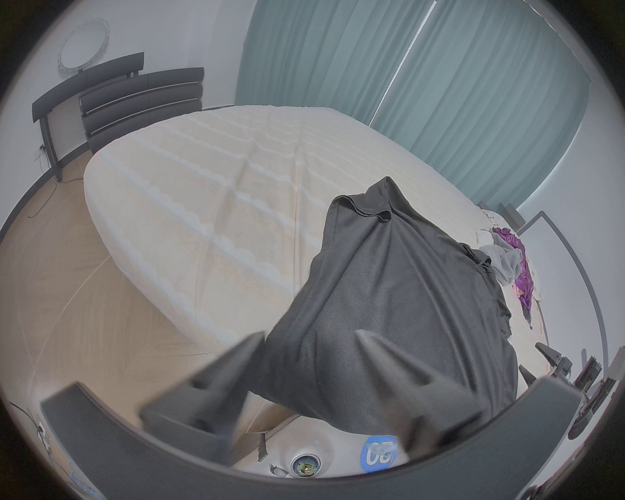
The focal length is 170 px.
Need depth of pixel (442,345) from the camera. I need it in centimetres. 17 cm
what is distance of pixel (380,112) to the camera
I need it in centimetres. 113 cm
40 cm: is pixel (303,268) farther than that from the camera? Nope
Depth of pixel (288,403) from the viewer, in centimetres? 11 cm
